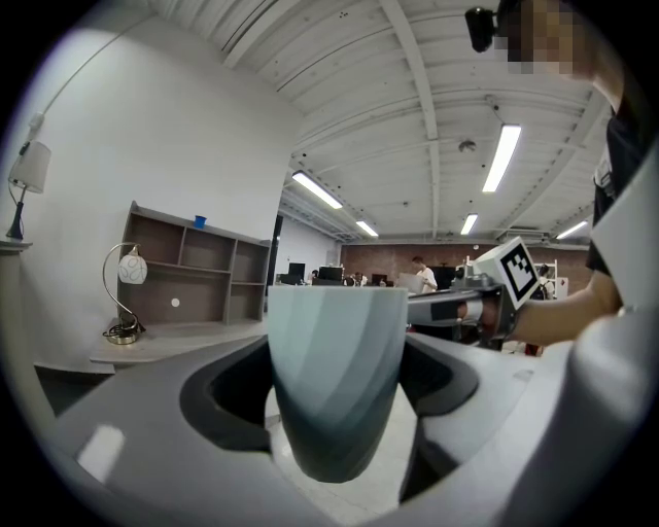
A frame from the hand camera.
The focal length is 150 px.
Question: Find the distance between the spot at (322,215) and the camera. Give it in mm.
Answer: Estimated at 4042 mm.

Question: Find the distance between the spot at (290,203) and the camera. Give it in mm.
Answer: Estimated at 3653 mm.

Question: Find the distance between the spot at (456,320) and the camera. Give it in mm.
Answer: Estimated at 135 mm.

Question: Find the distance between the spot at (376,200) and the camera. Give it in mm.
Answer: Estimated at 3308 mm.

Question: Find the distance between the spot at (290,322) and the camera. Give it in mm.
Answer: Estimated at 61 mm.

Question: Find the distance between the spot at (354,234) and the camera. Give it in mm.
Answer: Estimated at 4981 mm.

